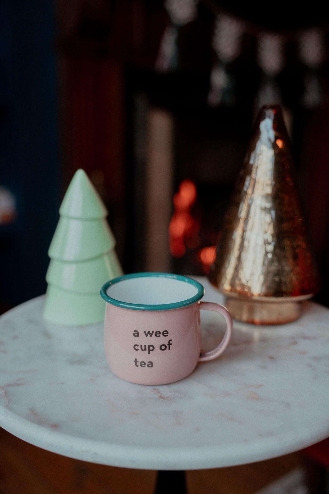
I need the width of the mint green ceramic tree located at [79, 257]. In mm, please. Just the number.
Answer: 76
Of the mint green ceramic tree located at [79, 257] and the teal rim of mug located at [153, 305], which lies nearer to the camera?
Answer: teal rim of mug
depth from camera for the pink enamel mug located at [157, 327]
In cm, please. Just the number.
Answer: 46.4
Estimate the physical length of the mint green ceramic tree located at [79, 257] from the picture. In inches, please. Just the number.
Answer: 6.4
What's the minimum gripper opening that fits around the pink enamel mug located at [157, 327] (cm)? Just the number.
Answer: 11.5
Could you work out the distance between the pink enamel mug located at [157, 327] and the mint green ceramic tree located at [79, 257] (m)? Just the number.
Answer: 0.164
